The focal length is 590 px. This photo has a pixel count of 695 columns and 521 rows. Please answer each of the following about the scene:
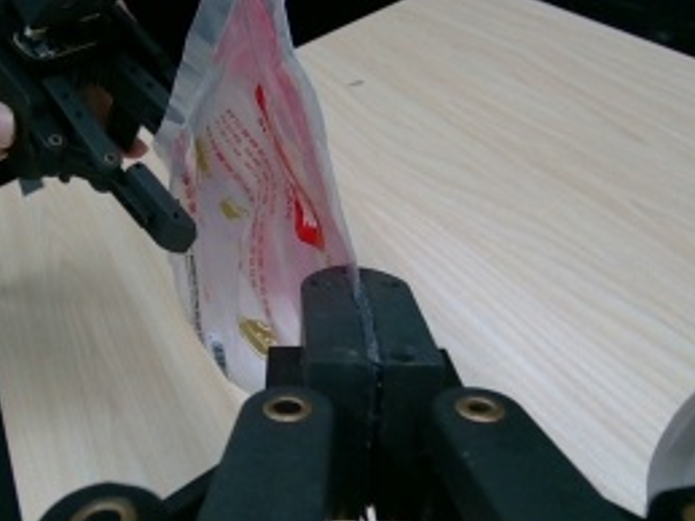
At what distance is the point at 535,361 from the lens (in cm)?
33.5

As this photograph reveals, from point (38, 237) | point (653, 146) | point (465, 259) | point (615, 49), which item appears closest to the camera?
point (465, 259)

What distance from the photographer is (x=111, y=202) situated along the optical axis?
19.44 inches

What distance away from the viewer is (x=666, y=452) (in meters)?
0.165

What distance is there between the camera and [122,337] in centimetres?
38.9

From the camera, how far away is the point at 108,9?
0.261m

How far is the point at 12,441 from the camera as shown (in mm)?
342

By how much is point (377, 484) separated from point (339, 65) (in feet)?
1.830

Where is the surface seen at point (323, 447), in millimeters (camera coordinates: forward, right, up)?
(64, -3, -21)

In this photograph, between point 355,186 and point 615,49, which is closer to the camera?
point 355,186

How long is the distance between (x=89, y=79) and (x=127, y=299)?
0.191m

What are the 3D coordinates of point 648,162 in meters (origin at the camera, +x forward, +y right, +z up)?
(0.433, 0.212, 0.069)

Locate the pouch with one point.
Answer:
(261,186)

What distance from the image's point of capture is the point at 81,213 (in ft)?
1.610

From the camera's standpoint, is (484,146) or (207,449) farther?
(484,146)

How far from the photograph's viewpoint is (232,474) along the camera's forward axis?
59 mm

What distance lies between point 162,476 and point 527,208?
0.295 m

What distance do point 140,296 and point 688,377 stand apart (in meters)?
0.343
